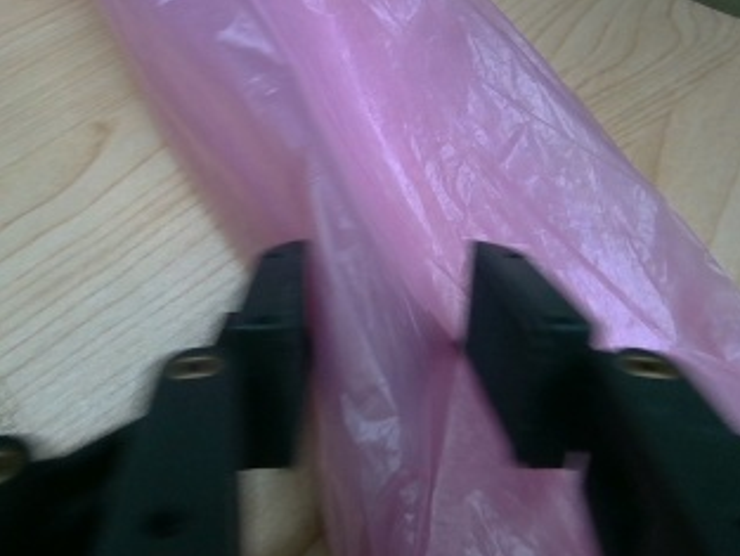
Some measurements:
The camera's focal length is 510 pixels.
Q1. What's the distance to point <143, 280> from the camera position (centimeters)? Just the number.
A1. 11.1

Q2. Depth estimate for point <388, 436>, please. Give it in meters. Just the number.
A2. 0.088

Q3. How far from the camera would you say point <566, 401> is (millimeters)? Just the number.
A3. 77

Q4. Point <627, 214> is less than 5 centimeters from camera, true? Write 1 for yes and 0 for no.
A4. 0

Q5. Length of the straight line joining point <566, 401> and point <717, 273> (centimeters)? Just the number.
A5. 6.5

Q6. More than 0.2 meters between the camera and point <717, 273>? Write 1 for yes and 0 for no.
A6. 0

